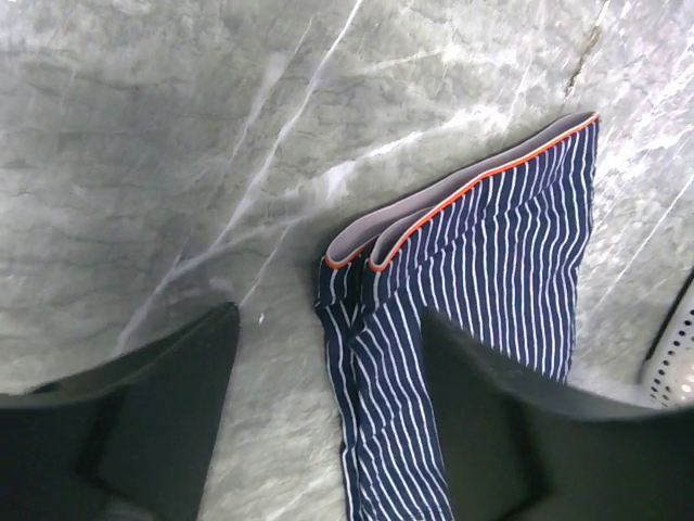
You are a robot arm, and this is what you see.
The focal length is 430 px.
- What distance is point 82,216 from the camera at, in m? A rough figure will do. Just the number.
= 0.12
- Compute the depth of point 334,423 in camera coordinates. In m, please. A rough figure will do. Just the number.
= 0.21
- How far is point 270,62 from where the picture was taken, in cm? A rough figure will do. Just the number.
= 13
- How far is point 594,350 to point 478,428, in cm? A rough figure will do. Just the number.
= 33
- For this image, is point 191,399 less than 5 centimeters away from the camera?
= nope
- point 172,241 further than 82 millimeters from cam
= yep
